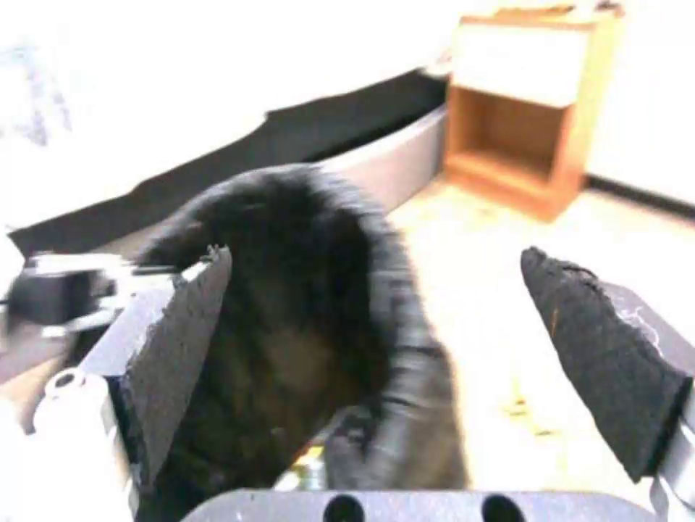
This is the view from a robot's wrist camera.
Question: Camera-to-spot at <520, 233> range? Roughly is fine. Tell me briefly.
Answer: Approximately 106cm.

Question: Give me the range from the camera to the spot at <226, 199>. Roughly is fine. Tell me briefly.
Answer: Close to 31cm.

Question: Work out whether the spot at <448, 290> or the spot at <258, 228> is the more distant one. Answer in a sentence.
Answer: That would be the spot at <448, 290>.

